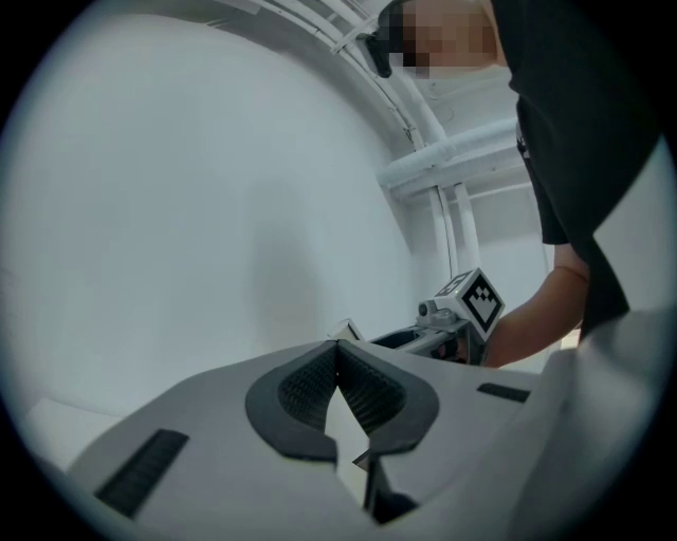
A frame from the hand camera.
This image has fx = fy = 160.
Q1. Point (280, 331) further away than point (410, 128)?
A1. No.

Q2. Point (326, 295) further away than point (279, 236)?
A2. Yes.

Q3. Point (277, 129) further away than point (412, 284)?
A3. No.

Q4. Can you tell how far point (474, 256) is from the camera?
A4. Estimated at 845 mm.

